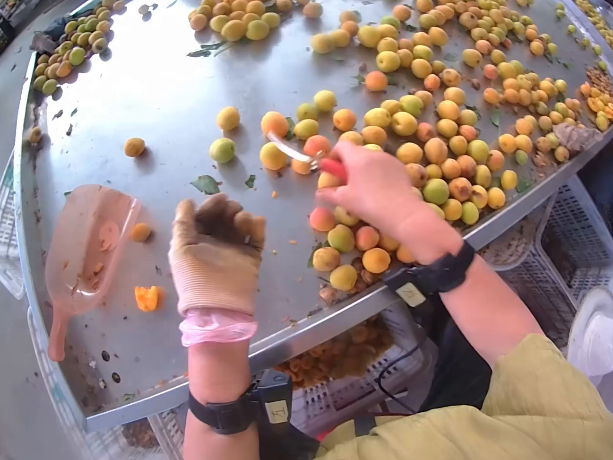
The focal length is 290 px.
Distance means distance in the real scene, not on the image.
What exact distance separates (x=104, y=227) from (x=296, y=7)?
1.914 ft

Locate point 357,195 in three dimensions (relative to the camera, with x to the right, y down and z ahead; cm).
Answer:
(5.4, -3.7, 30.8)

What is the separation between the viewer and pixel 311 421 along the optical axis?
1.678 feet

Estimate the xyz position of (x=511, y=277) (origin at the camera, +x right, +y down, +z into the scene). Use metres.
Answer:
(0.680, 0.154, 0.787)

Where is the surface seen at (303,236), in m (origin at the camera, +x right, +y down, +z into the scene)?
(-0.005, 0.010, 0.409)

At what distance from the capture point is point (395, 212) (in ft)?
0.94

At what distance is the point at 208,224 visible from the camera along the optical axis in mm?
285

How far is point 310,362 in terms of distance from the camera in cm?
67.4

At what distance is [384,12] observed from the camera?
53.3 centimetres

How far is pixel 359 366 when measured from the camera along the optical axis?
25.76 inches

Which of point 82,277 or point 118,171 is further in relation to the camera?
point 118,171

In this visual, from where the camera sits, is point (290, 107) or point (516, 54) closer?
point (290, 107)

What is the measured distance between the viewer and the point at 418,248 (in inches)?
11.01

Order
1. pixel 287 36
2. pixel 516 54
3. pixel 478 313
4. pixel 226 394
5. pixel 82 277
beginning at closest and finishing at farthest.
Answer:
pixel 226 394 → pixel 478 313 → pixel 82 277 → pixel 287 36 → pixel 516 54

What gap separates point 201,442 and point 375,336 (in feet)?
1.71

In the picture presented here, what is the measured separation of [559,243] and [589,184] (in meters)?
0.30

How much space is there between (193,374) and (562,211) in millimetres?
1191

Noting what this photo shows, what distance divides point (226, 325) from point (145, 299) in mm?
216

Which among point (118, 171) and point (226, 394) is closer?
point (226, 394)

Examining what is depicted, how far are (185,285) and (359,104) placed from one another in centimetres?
40.8

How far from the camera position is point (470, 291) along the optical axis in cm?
26.4

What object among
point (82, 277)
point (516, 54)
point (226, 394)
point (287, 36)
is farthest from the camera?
point (516, 54)

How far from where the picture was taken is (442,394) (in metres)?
0.37
